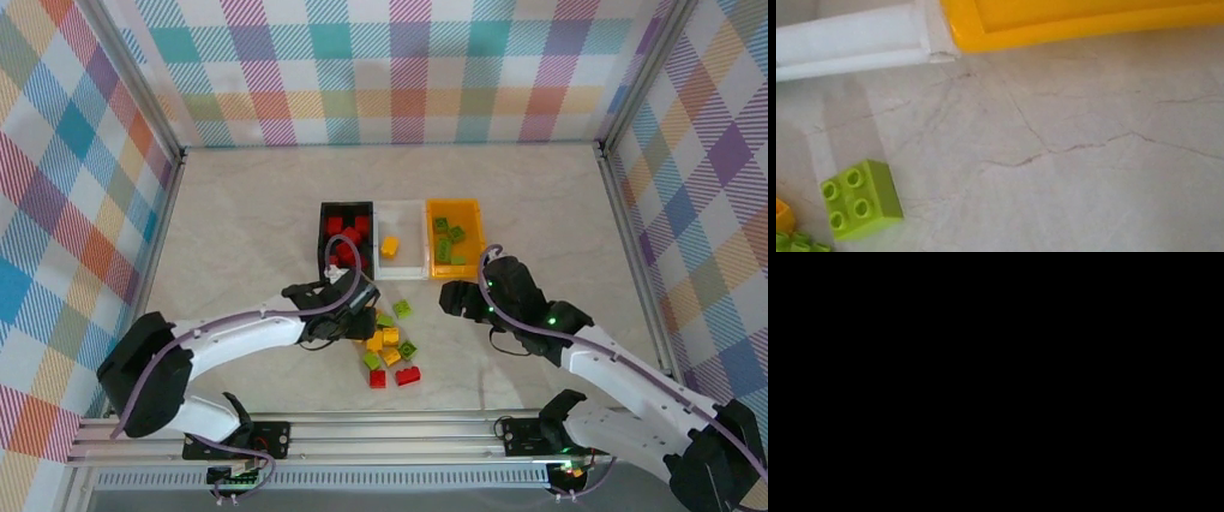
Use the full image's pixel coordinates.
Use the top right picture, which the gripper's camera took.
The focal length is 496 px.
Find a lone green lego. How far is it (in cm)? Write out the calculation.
Location: (861, 197)
Opposite edges: (828, 210), (894, 189)
Size in the image = √((894 - 828)² + (210 - 189)²) = 69 px
Real size ≈ 3.5 cm
Depth = focal length · real size / size in the image = 496 · 3.5 / 69 = 25.2 cm
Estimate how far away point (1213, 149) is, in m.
0.19
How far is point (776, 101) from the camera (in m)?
0.31
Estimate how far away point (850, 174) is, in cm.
24.5
